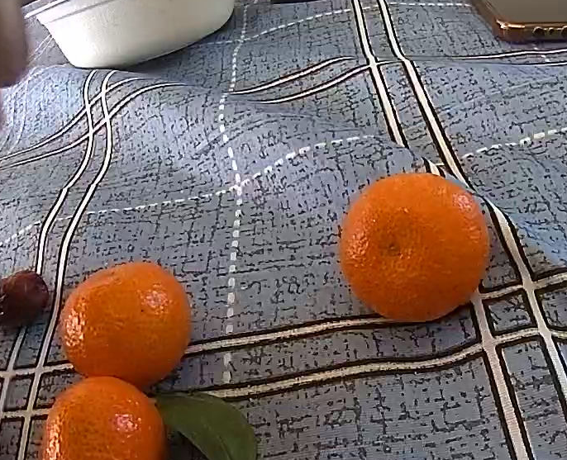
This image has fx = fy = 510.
Operator: Relative to the camera, is the point at 198,453 farther off than the point at 550,151? (Y/N)
Robot: N
Operator: When you look at this photo, can you tell me which of the two, the point at 68,249 or the phone at pixel 536,2, is positioned farther away from the camera that took it?
Robot: Checking the point at 68,249 against the phone at pixel 536,2, the farther from the camera turns out to be the phone at pixel 536,2.
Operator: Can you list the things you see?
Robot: I see three orange citrus fruits, a green leaf, a small dark reddish-brown item, part of a white bowl and the edge of what looks like a phone, all on a patterned cloth.
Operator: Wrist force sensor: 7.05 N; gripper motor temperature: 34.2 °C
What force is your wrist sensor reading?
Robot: 7.05 N
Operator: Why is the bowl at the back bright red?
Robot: The bowl at the back isn't red; it's white.
Operator: Straight-line distance, the point at 68,249 to the phone at pixel 536,2? (Unit: centimetres)
Robot: The straight-line distance between the point at 68,249 and the phone at pixel 536,2 is 27.0cm.
Operator: Compare the point at 135,264 with the point at 422,140: which one is closer to the camera?
Robot: Of the point at 135,264 and the point at 422,140, the lower depth value goes to the point at 135,264.
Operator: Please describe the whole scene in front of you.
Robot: Several orange citrus fruits rest on a rumpled blue-grey cloth with light and dark stripes and dashed white lines. A green leaf pokes out beside one of the fruits, and a small dark reddish-brown item lies at the left edge. At the back, a white bowl and a flat object with a shiny gold-coloured edge are partly in view.
